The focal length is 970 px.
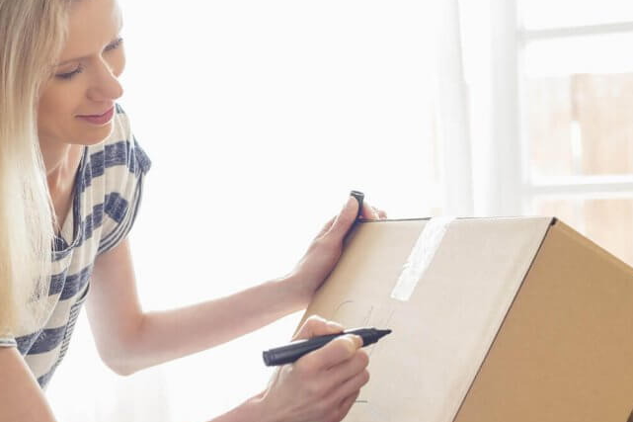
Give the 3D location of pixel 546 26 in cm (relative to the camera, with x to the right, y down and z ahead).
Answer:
(37, -30, 158)

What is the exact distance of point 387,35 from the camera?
5.10ft

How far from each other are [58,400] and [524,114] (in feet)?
3.27

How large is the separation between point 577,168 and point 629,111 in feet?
1.24

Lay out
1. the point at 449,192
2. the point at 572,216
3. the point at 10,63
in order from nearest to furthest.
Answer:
the point at 10,63 < the point at 449,192 < the point at 572,216

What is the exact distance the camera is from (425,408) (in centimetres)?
67

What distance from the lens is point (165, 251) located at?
1690 mm

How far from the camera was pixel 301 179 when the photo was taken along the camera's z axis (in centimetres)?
161

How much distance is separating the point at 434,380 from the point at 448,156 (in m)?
0.91

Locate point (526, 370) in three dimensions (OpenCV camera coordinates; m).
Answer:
(0.14, 0.11, 0.64)

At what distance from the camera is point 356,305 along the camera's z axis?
34.1 inches

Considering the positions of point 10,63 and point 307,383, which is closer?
point 307,383

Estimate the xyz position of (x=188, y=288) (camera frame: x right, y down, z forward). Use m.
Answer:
(-0.22, 0.13, 1.68)

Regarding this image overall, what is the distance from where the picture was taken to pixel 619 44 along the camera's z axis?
1.56 metres

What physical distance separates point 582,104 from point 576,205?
48cm

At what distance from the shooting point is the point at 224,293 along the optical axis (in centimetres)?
166

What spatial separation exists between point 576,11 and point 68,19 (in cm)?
95

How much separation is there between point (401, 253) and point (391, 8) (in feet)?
2.62

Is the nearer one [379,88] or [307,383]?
[307,383]

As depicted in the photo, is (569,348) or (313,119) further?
(313,119)

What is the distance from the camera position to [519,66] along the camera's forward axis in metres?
1.57

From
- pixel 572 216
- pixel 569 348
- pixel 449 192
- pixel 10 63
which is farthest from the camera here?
pixel 572 216

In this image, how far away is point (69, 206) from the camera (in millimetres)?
1065
